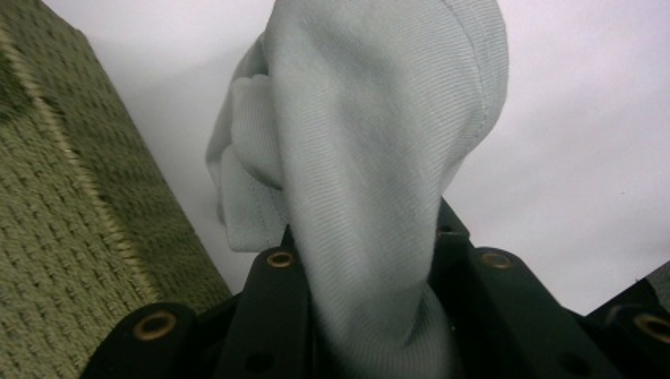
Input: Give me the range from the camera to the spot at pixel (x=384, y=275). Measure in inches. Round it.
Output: Estimated at 3 in.
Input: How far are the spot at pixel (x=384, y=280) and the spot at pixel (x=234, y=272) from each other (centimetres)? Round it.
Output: Just about 25 cm.
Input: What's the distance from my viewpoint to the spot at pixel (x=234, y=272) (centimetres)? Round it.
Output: Approximately 29 cm.
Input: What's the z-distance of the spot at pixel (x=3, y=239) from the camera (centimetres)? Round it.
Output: 27 cm, roughly.
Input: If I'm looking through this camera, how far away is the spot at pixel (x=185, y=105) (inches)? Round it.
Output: 12 in from the camera.
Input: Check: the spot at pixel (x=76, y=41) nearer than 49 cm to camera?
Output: yes
